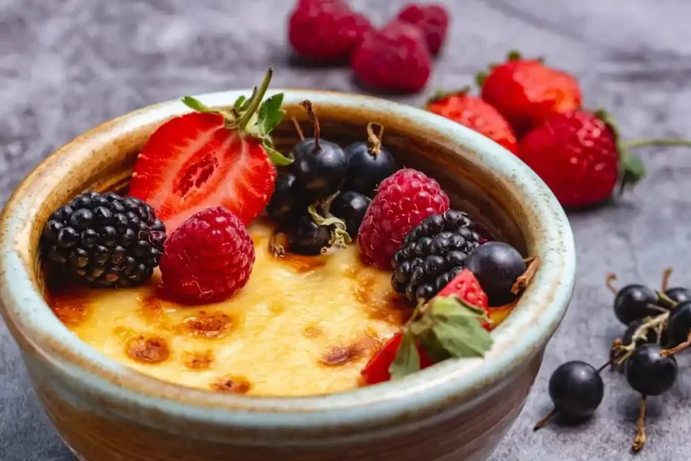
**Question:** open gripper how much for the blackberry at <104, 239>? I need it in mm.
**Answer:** About 18 millimetres

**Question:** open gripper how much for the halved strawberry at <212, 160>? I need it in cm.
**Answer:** About 2.9 centimetres

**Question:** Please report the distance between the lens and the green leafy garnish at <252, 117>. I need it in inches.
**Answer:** About 11.3 inches

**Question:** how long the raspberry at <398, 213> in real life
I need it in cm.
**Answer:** About 2.1 centimetres

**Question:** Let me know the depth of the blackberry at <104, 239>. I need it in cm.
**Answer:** About 26.4 centimetres

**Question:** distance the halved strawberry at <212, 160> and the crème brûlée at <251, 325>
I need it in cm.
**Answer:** About 4.2 centimetres

